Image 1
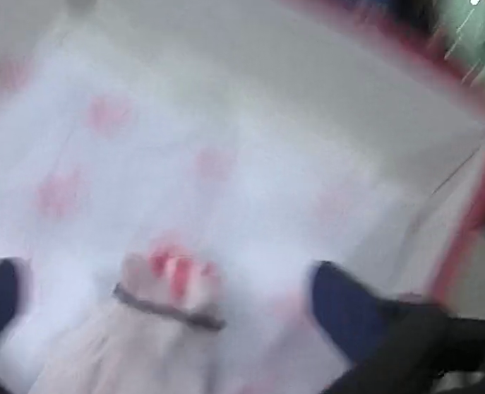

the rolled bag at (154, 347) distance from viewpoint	24.0 cm
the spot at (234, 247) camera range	27.2 cm
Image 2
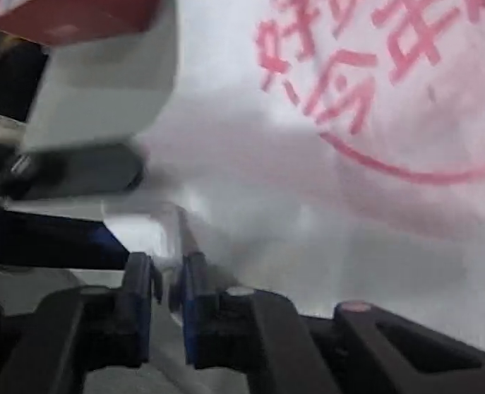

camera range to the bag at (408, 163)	22.4 cm
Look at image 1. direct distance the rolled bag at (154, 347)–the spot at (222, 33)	16.5 cm
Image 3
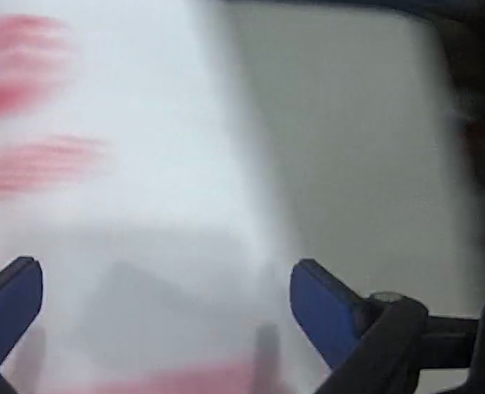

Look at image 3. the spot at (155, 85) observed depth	19.5 cm
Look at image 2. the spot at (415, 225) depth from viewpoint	21.7 cm
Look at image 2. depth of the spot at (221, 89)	33.9 cm
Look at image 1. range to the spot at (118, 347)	23.9 cm
